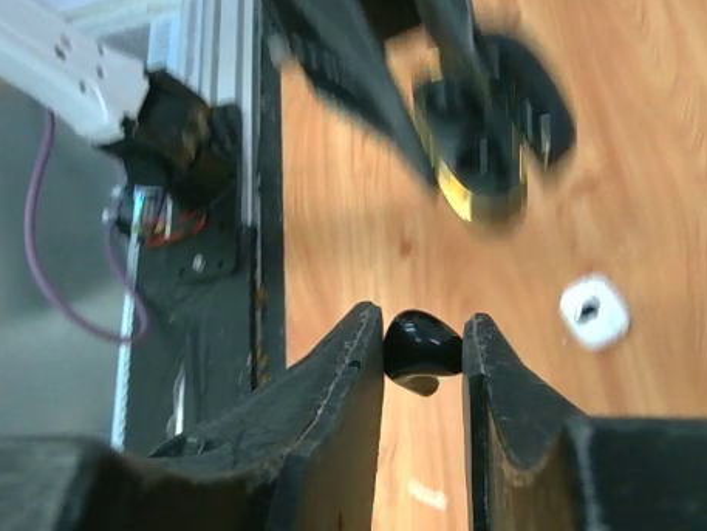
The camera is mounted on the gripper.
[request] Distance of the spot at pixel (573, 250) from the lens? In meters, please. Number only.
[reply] 0.544
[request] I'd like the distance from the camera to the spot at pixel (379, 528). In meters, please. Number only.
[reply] 0.513
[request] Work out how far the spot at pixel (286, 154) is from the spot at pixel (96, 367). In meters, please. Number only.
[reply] 0.268
